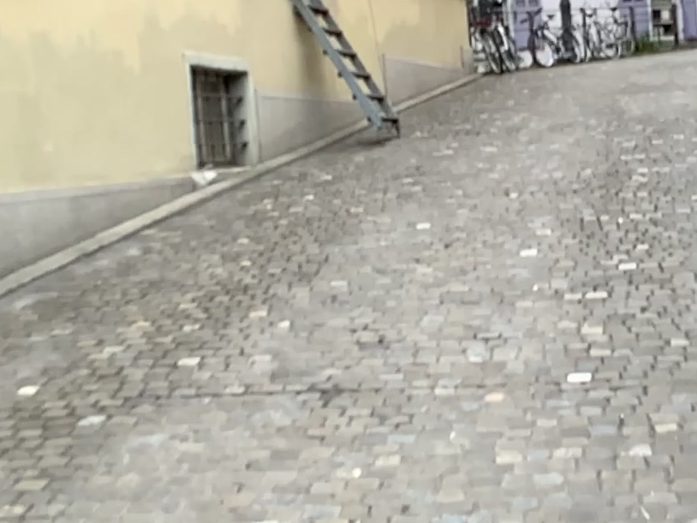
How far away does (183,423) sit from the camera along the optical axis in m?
4.84

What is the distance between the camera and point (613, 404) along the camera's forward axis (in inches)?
180

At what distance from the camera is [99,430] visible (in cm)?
487

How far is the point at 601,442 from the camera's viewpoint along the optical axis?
13.9 feet

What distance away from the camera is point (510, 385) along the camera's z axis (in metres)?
4.92
